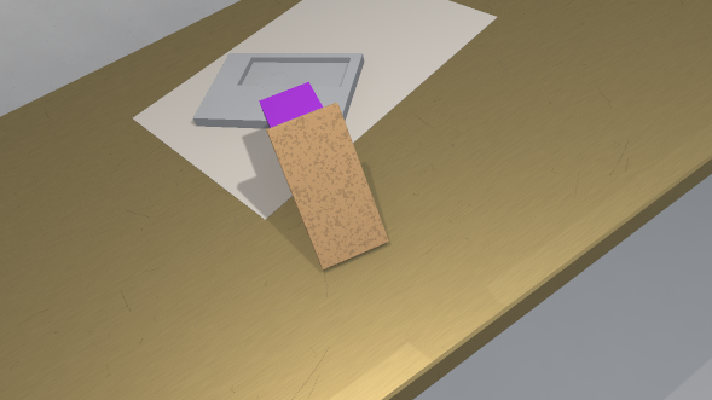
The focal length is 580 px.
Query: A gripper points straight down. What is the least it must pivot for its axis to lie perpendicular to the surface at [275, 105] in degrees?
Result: 0
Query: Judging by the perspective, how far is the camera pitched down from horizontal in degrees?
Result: 50
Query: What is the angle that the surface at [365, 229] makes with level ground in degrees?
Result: 55
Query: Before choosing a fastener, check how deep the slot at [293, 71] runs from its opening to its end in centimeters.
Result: 0.6
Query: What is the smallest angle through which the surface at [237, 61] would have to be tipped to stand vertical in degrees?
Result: 90
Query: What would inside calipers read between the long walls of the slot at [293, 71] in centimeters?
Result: 4.4
